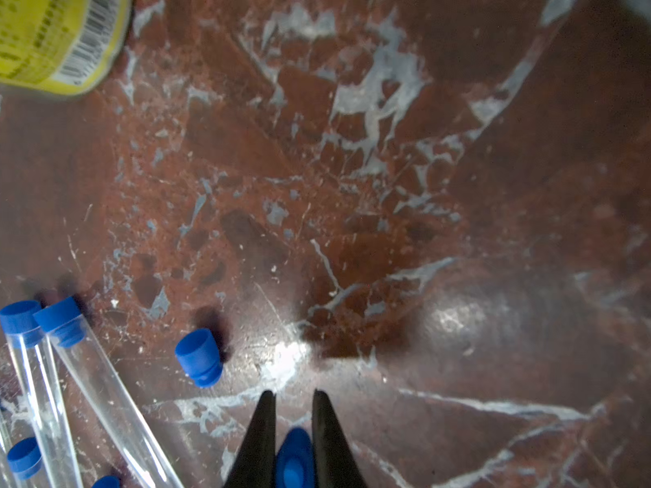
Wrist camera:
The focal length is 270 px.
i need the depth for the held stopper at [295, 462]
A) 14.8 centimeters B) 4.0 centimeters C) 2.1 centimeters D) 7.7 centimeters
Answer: D
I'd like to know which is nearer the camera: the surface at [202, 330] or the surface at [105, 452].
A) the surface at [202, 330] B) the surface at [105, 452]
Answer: A
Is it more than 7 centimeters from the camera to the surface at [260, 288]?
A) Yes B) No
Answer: A
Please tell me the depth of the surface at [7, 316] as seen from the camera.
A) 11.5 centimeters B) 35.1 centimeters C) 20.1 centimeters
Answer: A
